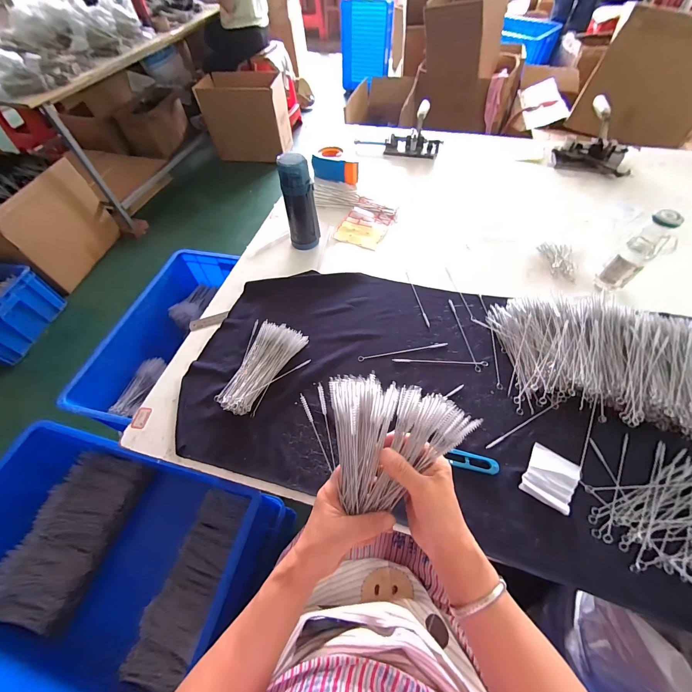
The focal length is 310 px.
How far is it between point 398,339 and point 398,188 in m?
0.52

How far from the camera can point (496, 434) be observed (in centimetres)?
48.5

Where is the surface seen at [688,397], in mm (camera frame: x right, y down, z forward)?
(513, 77, 458)

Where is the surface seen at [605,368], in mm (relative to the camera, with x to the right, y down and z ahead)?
(419, 36, 494)

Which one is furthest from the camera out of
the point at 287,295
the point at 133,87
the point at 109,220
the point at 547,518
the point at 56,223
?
the point at 133,87

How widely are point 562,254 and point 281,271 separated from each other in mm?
629

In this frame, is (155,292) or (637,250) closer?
(637,250)

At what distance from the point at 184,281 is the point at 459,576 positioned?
3.486ft

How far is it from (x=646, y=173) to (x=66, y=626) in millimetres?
1776

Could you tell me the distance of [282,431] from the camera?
496mm

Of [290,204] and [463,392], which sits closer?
[463,392]

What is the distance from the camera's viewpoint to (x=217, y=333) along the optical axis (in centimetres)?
59.4

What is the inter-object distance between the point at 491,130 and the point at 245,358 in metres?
1.95

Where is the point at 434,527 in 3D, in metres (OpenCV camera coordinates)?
(0.087, 0.177, 0.299)

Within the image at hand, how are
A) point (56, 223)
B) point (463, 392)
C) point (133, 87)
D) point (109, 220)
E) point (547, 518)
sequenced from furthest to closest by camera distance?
point (133, 87), point (109, 220), point (56, 223), point (463, 392), point (547, 518)

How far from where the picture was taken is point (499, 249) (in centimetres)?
70.4

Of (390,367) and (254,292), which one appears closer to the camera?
(390,367)

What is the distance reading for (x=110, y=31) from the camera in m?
1.26

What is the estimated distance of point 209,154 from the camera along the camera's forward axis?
1.86 m

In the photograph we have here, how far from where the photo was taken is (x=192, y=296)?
102.3 centimetres

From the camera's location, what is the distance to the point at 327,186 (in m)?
0.85

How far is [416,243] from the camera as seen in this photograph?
0.72m

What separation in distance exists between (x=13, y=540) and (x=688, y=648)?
1.34m
